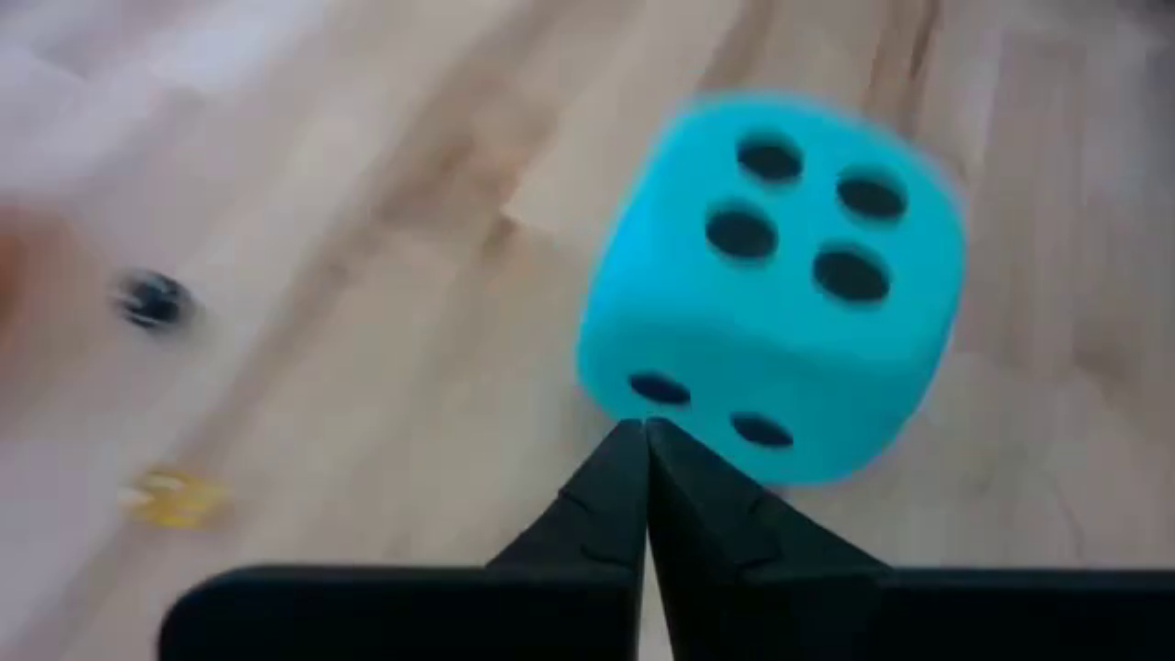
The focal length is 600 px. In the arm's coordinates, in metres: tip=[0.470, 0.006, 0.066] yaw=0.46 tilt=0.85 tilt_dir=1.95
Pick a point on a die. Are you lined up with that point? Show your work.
Die: at (773, 300)
Going straight down, the gripper lands at: (603, 525)
Gap right in the picture ≈ 0.029 m
Gap up in the picture ≈ 0.031 m
Picture right, in the arm's axes = (cos(yaw), sin(yaw)) = (cos(0.46), sin(0.46)) = (0.896, 0.444)
Picture up, in the arm's axes = (-sin(yaw), cos(yaw)) = (-0.444, 0.896)
Move = gap right × picture right + gap up × picture up = 0.029 × (0.896, 0.444) + 0.031 × (-0.444, 0.896) = (0.012, 0.041) m
Goal = tip + move = (0.470, 0.006) + (0.012, 0.041) = (0.482, 0.047) m
Length of the move = √(0.012² + 0.041²) = 0.043 m
Lined up (within 0.02 m)? 0.043 ≥ 0.02, so no
